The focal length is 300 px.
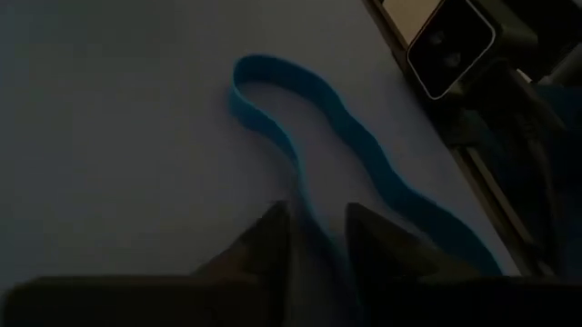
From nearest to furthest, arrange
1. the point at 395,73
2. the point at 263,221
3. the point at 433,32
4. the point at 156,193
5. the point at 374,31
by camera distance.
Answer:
the point at 263,221 < the point at 156,193 < the point at 433,32 < the point at 395,73 < the point at 374,31

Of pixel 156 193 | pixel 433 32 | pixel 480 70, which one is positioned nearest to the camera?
pixel 156 193

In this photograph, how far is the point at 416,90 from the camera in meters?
0.17

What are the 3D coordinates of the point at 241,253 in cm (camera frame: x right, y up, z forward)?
(-1.2, -2.0, 6.6)

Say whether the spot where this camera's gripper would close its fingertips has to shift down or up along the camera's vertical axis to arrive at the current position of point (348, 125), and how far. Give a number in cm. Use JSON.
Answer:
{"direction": "up", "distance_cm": 3.7}

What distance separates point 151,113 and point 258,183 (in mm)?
56

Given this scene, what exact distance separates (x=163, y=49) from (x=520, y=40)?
0.17 metres

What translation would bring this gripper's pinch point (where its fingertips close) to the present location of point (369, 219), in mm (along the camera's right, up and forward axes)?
(13, 3, -21)

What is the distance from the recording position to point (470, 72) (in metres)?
0.14

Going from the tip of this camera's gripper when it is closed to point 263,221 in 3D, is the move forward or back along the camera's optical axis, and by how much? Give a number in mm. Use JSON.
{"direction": "back", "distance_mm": 23}

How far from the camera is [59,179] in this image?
102 millimetres

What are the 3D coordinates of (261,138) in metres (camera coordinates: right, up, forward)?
(-0.014, 0.012, 0.127)

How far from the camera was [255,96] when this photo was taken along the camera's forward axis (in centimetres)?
14.1

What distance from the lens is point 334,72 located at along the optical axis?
168 millimetres

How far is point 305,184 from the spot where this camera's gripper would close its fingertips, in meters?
0.01

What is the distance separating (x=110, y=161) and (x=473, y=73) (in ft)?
0.53

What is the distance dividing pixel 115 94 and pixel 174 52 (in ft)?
0.13

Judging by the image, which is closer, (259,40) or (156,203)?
(156,203)

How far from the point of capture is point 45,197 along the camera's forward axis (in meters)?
0.10

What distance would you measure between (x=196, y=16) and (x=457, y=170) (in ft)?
0.55

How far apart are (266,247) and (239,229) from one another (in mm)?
40

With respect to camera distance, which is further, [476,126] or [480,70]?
[476,126]

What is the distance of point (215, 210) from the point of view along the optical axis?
0.11 metres

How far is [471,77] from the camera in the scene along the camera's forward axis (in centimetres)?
13.8

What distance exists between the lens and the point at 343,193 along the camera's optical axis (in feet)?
0.41

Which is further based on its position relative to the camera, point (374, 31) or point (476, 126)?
point (374, 31)

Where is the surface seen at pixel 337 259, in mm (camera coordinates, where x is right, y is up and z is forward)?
(16, -34, 107)
